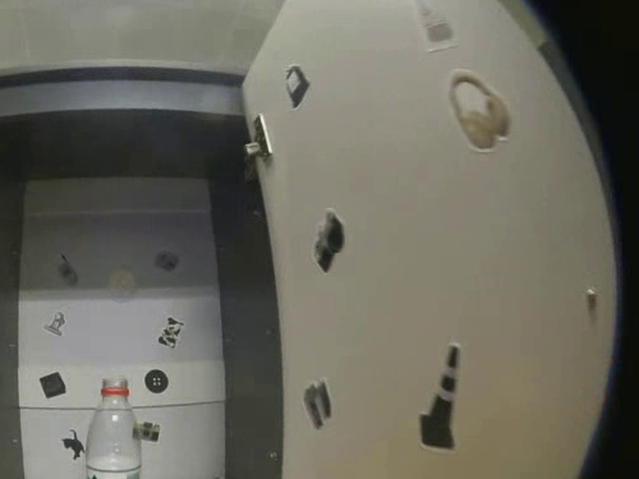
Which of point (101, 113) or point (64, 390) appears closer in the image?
point (101, 113)

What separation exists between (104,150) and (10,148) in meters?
0.137

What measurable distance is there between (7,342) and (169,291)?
11.36 inches

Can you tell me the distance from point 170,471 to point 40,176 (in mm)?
625

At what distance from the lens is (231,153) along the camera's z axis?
1.985 feet

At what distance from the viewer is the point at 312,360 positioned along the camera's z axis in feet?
1.185

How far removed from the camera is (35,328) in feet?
1.652

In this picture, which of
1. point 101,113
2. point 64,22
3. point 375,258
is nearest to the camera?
point 375,258

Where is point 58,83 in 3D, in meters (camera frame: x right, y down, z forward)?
(-0.278, -0.225, 0.377)

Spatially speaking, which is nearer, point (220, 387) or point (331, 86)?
point (331, 86)

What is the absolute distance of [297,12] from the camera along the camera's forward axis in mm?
363

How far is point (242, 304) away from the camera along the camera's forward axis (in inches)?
22.16

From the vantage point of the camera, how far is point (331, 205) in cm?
34.4

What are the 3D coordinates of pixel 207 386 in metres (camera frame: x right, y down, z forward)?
(-0.175, 0.280, 0.624)

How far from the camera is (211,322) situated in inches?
26.26

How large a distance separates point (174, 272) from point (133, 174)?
21.3cm

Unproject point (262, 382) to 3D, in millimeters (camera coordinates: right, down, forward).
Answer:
(-61, 197, 469)

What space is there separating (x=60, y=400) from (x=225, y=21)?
8.787 ft

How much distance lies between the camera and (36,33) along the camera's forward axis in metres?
1.911

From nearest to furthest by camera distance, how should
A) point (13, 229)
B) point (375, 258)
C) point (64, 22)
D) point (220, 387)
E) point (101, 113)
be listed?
1. point (375, 258)
2. point (101, 113)
3. point (13, 229)
4. point (220, 387)
5. point (64, 22)

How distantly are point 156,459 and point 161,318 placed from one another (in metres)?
0.275

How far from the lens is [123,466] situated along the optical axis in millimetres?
292

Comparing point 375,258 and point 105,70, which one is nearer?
point 375,258
